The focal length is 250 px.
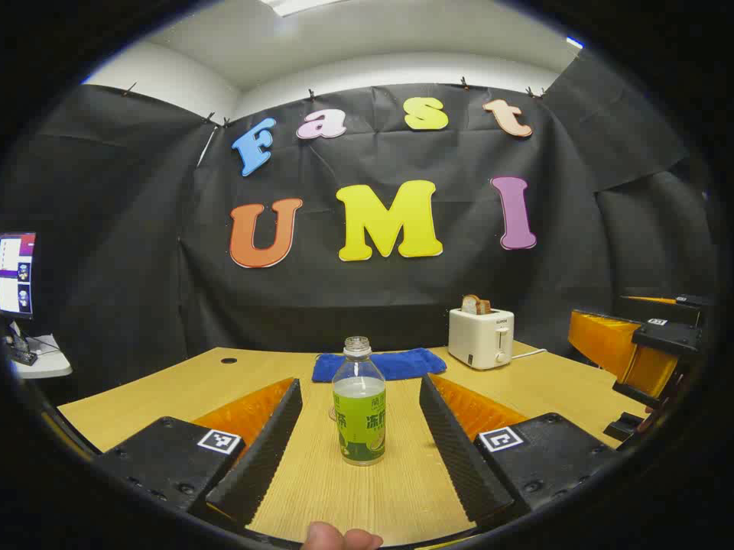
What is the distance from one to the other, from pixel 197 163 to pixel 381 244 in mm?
1013

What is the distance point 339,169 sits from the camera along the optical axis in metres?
0.79

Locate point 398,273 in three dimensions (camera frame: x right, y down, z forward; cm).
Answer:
(9.7, -0.4, 74.1)

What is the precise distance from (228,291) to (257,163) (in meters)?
0.61

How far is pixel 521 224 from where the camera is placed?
2.377 feet

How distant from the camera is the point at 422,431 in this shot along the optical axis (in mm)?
288

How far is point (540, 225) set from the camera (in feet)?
2.39

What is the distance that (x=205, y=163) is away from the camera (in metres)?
0.86

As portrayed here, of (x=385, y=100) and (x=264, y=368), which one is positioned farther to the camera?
(x=385, y=100)

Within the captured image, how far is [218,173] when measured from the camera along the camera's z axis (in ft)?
2.80

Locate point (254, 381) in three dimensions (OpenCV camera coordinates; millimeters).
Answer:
(-258, 278, 469)

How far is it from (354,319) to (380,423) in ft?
1.75

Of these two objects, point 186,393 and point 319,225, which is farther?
point 319,225

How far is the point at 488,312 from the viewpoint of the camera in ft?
1.89

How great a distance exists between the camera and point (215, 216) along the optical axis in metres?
0.82

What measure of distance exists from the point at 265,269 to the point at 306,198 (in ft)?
1.01

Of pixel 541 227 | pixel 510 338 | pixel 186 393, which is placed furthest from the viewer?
pixel 541 227

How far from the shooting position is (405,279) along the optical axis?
74.0cm

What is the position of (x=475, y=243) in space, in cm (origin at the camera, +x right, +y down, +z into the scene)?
(35.5, -11.8, 73.6)

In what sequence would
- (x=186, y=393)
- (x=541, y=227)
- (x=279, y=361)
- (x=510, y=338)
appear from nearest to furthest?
(x=186, y=393) → (x=510, y=338) → (x=279, y=361) → (x=541, y=227)

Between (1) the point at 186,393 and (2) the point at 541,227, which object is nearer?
(1) the point at 186,393

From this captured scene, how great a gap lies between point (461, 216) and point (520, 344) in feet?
1.69

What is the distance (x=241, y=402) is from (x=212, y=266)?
0.85m
